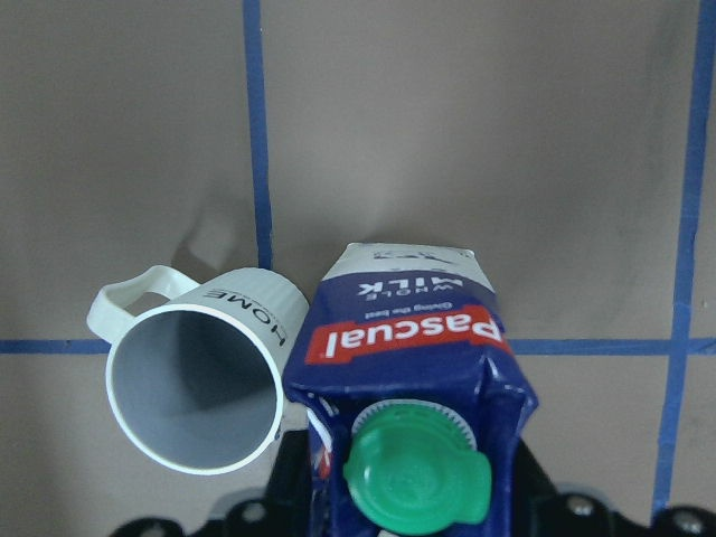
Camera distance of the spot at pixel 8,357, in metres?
Approximately 0.353 m.
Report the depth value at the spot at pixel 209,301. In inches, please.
Approximately 9.3 in.
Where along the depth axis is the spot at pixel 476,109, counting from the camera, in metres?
Approximately 0.288 m.
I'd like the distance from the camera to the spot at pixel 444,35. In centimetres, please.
Approximately 28.2 cm.
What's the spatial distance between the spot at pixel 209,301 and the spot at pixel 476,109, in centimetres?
Approximately 17.6 cm.
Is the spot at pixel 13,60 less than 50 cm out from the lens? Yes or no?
Yes.
